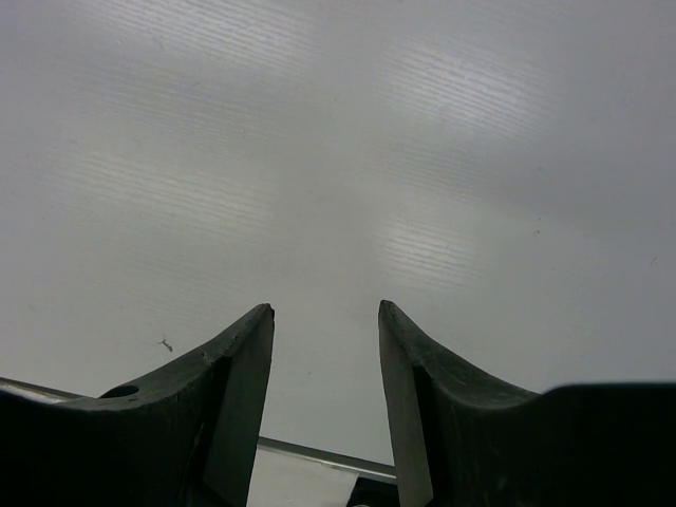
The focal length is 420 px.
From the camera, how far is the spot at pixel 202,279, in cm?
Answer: 30.9 centimetres
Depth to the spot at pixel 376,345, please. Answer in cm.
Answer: 32.7 centimetres
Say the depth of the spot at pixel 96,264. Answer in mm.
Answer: 305 millimetres
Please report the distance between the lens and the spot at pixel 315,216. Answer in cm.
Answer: 29.0 centimetres
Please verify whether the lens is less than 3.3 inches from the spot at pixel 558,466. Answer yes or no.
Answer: yes
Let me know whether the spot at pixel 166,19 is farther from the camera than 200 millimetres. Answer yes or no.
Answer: yes
